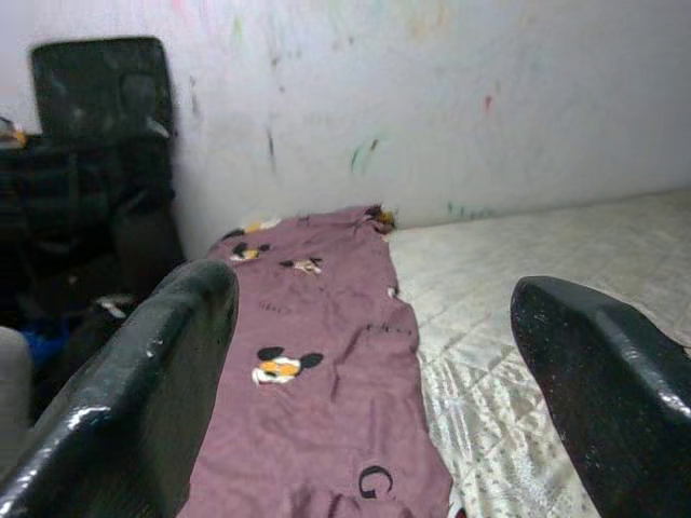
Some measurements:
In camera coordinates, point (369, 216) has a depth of 143.4 cm.
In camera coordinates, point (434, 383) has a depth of 70.1 cm.
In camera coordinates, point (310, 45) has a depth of 132.5 cm.
